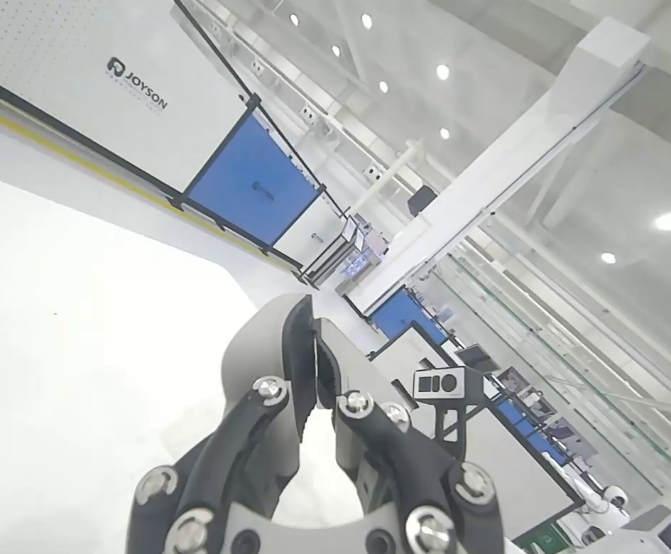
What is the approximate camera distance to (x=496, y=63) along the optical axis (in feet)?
11.098

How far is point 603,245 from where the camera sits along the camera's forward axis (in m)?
3.715

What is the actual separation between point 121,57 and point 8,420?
214.1cm

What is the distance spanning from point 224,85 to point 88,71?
0.750 m

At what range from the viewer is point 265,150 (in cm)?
263.8

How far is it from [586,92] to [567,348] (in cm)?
372.4

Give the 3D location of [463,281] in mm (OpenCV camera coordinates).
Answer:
(1976, 92, 5228)

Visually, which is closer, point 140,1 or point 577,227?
point 140,1

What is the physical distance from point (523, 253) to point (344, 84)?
3721 mm

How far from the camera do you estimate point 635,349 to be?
3.985m

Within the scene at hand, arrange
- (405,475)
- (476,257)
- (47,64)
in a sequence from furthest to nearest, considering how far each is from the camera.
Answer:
(476,257), (47,64), (405,475)

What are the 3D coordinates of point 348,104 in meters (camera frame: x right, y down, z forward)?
(0.195, -2.667, 5.469)

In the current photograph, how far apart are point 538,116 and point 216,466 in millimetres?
3348

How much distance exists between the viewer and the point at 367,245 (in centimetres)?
418.8

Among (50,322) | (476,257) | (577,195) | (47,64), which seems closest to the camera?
(50,322)

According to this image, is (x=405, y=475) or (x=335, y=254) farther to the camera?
(x=335, y=254)

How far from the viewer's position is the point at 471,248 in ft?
17.122

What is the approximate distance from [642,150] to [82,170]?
3.960 metres

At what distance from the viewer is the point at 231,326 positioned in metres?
0.554

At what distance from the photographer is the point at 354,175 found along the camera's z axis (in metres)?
5.195

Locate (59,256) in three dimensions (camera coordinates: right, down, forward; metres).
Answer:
(-0.310, -0.024, 0.347)

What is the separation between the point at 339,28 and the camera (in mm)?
4944

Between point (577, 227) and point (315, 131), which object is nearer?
point (577, 227)
